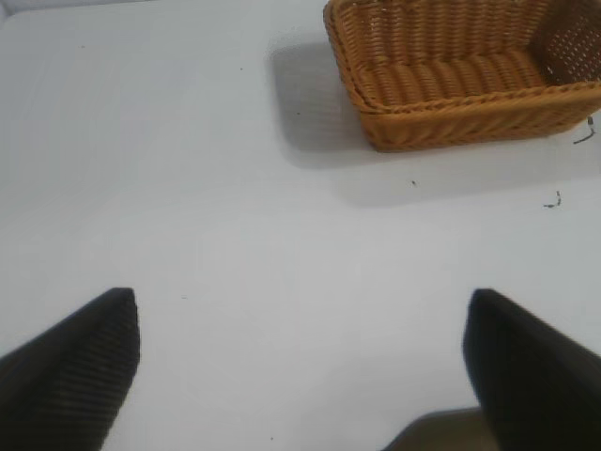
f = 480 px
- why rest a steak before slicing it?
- so it keeps more of its juices
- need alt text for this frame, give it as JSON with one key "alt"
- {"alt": "Brown woven basket on a white table, with dark gripper fingers at the lower left and right"}
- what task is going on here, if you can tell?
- unclear, nothing is being gripped
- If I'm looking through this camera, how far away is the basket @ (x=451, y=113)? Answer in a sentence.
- Measured from the camera, the basket @ (x=451, y=113) is 15 inches away.
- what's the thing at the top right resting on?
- a white tabletop
